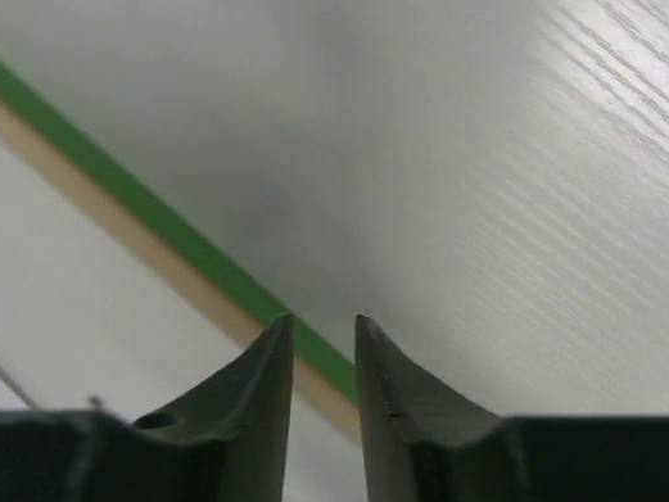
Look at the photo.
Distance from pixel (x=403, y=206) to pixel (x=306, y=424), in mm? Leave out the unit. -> 111
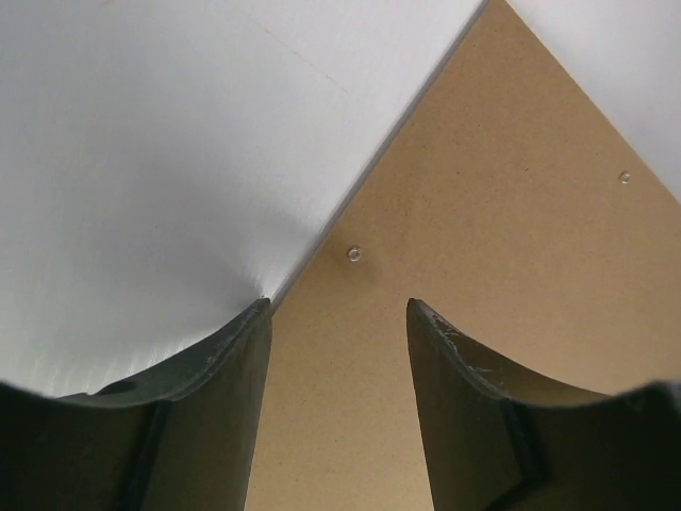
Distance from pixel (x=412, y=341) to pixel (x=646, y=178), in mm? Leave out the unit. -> 171
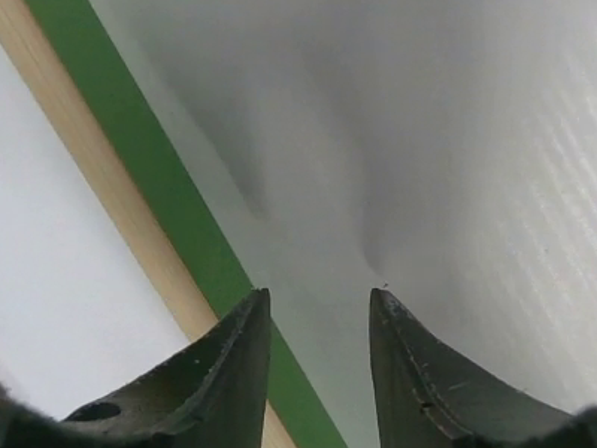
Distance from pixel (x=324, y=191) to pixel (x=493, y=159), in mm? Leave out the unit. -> 43
